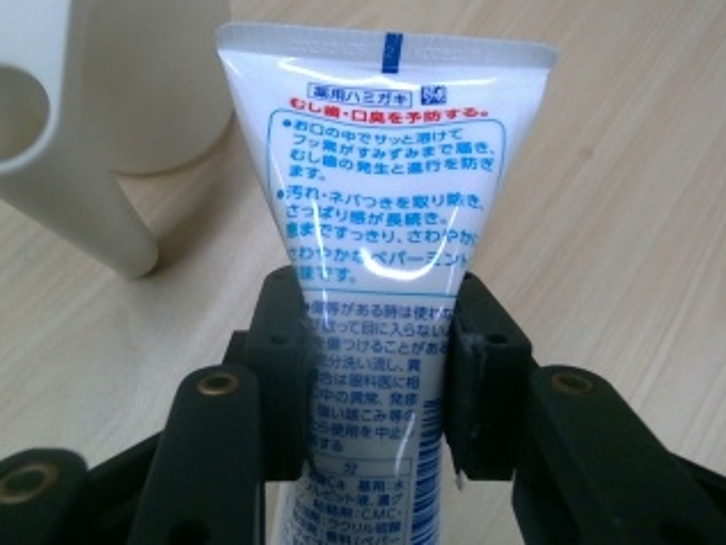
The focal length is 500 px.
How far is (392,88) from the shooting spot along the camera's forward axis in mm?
85

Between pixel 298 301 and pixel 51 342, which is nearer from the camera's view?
pixel 298 301

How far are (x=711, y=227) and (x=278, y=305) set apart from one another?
21.3 centimetres

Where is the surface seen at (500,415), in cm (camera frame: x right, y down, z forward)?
(2.2, 2.3, 8.1)

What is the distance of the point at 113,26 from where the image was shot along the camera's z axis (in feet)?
0.342

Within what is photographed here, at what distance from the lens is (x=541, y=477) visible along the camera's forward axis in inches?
2.85

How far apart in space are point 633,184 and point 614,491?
198mm

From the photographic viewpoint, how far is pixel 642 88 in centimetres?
23.5

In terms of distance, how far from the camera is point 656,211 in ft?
0.722

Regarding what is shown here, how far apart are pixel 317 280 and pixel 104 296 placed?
0.121 meters

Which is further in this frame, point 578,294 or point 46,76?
point 578,294

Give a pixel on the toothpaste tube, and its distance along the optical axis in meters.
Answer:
(374, 204), 0.085 meters

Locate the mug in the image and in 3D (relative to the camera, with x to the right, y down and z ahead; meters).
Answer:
(62, 101), at (-0.053, -0.030, 0.083)

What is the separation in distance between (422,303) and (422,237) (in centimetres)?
1.1

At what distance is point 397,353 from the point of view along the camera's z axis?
86mm

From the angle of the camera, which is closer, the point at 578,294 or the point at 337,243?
the point at 337,243

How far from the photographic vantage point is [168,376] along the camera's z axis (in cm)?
16.9

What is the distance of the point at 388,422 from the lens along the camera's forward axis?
0.284ft

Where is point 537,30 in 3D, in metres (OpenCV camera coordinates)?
(0.078, -0.110, 0.232)
